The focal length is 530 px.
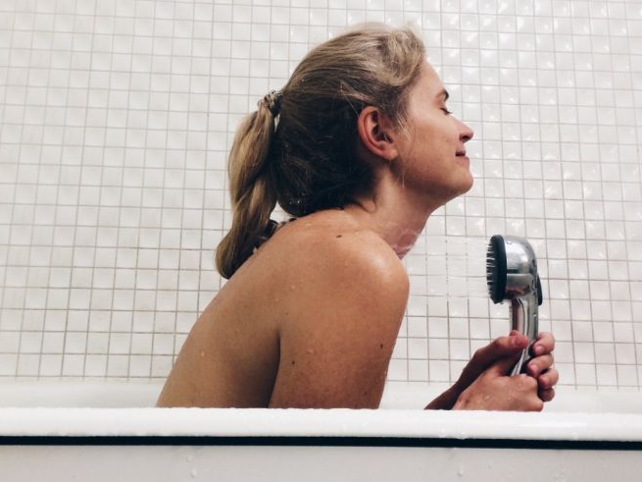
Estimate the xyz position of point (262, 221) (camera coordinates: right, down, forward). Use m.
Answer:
(-0.09, -0.03, 0.79)

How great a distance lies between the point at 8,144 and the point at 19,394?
63 centimetres

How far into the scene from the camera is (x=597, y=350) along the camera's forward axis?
1.30 m

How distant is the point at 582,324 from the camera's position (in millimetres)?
1307

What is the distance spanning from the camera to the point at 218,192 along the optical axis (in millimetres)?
1333

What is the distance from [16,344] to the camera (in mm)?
1252

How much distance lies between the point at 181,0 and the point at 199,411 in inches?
52.7

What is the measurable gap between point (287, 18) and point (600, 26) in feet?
2.82

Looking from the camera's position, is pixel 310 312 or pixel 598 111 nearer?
pixel 310 312

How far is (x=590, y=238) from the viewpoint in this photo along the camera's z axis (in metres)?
1.35

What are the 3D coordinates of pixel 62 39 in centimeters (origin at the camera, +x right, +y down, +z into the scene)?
(-69, -53, 140)

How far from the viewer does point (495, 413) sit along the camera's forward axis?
0.39 m

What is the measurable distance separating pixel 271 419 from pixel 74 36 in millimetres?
1376

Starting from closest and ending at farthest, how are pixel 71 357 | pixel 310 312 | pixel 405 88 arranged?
pixel 310 312 < pixel 405 88 < pixel 71 357

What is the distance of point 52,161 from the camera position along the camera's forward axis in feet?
4.37

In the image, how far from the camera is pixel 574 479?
15.4 inches

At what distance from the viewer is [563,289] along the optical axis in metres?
1.32

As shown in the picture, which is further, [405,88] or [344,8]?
[344,8]

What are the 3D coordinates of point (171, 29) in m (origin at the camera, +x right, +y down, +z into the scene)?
(-0.40, -0.56, 1.41)

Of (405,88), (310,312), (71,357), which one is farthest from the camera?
(71,357)

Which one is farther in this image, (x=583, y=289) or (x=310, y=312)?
(x=583, y=289)

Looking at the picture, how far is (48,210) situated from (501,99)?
119 centimetres

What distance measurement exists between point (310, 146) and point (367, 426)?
0.48 m
